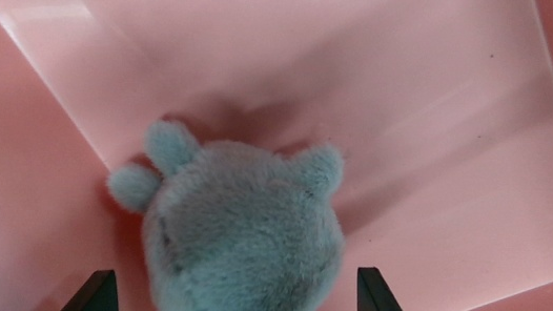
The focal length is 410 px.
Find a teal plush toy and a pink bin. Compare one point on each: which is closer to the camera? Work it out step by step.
Teal plush toy: pixel (244, 239), depth ≈ 15.5 cm
Pink bin: pixel (403, 20), depth ≈ 18.1 cm
Compare the depths: 15.5 < 18.1
Closer: teal plush toy
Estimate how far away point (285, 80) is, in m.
0.19
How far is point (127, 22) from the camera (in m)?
0.18
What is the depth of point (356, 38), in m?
0.18
